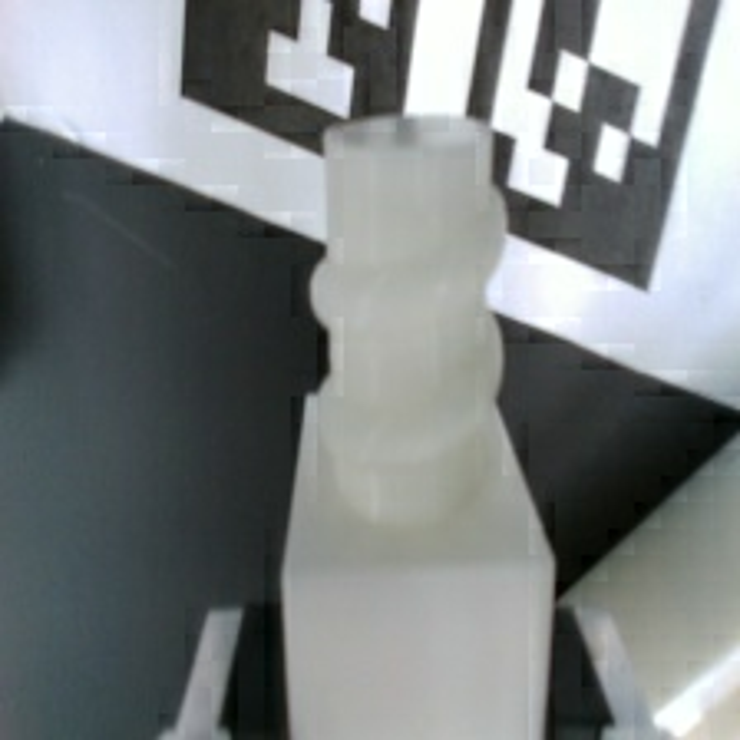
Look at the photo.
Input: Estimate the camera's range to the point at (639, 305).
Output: 12.5 cm
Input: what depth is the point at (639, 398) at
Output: 13.1 cm
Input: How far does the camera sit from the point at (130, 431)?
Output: 13.4 cm
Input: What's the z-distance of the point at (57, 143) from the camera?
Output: 11.8 cm
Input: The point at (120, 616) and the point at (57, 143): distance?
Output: 7.3 cm
